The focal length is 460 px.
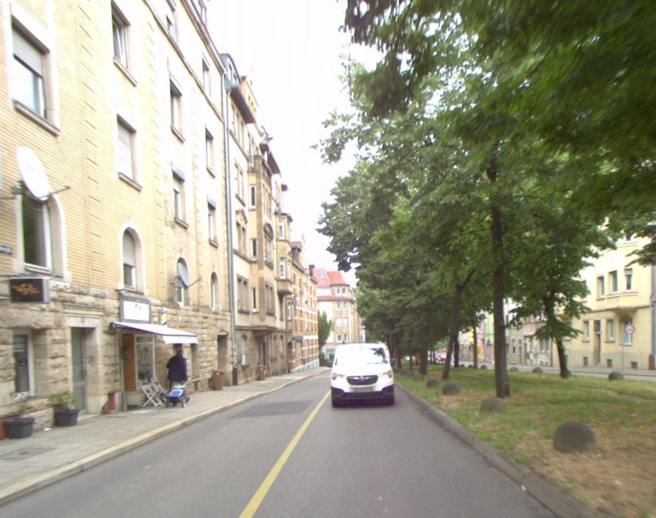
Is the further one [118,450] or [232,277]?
[232,277]

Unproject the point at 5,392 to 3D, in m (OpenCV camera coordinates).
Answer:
(-6.07, 2.53, 8.70)

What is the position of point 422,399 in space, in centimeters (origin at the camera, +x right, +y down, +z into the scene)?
(278, 410, 1300)

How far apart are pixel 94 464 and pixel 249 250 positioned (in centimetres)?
2203

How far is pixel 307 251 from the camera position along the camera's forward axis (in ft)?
184

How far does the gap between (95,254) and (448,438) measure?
9908 mm

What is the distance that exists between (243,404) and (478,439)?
10.7m

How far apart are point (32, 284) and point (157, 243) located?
7856 mm

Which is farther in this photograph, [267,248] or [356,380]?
[267,248]

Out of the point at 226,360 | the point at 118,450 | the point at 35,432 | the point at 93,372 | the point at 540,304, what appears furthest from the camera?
the point at 226,360

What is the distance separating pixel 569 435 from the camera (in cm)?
676

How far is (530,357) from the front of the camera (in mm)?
49847

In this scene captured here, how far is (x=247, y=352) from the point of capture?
1069 inches

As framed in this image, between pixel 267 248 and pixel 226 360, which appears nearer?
pixel 226 360

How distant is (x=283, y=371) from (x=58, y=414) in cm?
2692

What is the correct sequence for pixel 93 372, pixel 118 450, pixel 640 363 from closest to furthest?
pixel 118 450
pixel 93 372
pixel 640 363

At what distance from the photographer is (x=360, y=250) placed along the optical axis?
86.6ft

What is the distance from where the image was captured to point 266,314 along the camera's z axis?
28.7 metres

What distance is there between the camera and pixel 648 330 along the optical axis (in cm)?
2843

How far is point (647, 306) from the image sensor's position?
2857cm

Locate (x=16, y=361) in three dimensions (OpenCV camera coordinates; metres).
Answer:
(-7.04, 2.34, 10.59)

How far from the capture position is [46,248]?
1100 centimetres

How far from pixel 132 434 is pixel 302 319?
136ft
